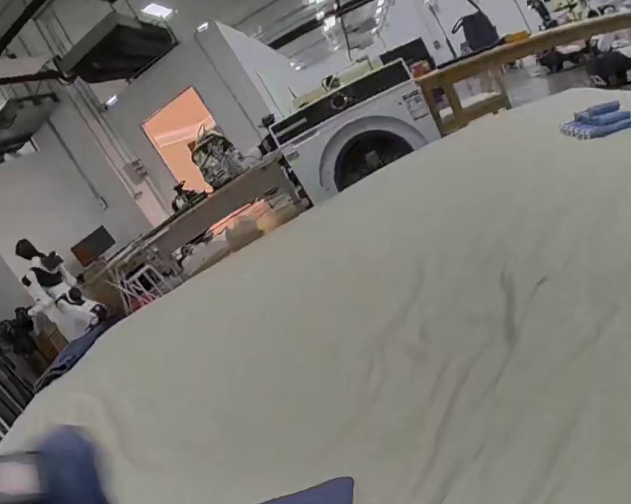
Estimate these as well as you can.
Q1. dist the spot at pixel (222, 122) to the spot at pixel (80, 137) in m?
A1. Looks like 2.35 m.

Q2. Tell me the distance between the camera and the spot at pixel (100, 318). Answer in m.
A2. I'd estimate 3.88 m.

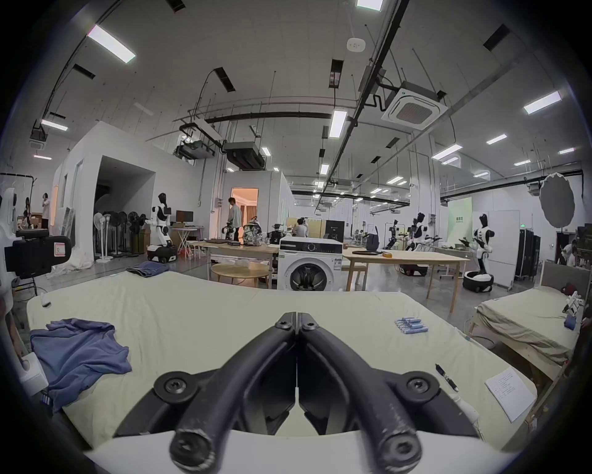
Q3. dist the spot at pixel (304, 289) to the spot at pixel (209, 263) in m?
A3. Looks like 1.20 m.

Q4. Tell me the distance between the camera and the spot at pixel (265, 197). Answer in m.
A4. I'd estimate 6.66 m.

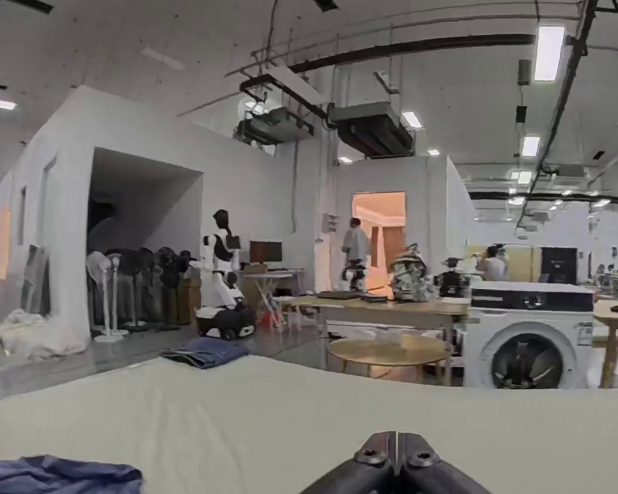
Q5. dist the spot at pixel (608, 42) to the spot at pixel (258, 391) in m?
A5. Looks like 7.48 m.

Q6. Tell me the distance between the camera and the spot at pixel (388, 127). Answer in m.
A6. I'd estimate 5.67 m.

